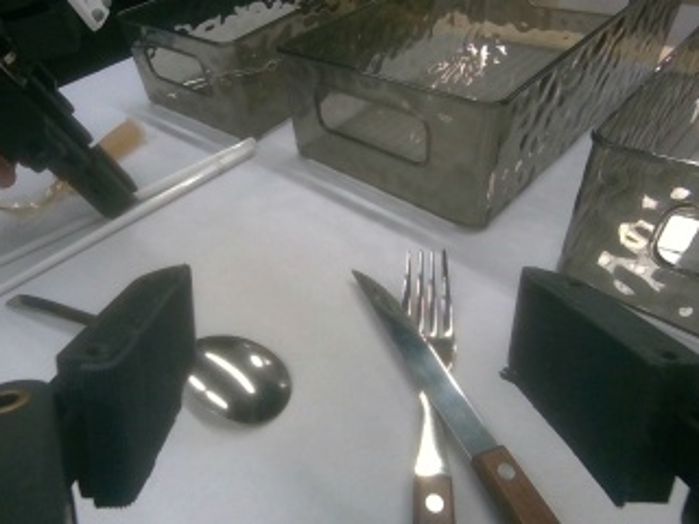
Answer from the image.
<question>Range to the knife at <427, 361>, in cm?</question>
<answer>About 20.6 centimetres.</answer>
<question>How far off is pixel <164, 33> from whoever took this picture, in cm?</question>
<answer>About 34.4 centimetres.</answer>
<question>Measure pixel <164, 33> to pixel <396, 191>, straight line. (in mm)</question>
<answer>About 216 millimetres.</answer>
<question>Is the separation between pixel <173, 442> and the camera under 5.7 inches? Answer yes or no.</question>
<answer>No.</answer>
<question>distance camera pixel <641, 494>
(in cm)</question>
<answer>About 7.7 centimetres.</answer>
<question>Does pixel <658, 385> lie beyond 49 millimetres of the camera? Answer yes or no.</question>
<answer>Yes.</answer>
